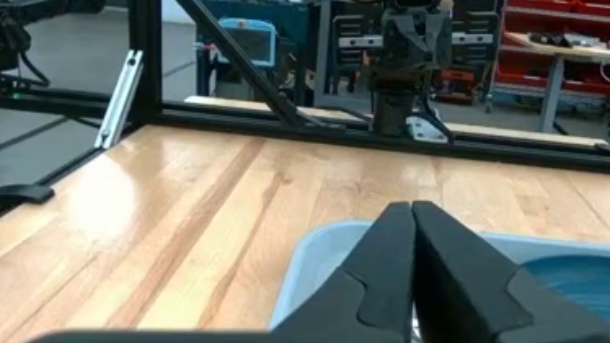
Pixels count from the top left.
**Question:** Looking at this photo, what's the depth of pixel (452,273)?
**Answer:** 73 millimetres

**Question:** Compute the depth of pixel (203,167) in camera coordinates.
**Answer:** 643 millimetres

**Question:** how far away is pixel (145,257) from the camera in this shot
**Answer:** 456 millimetres

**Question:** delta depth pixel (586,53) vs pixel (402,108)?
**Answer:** 1653 millimetres

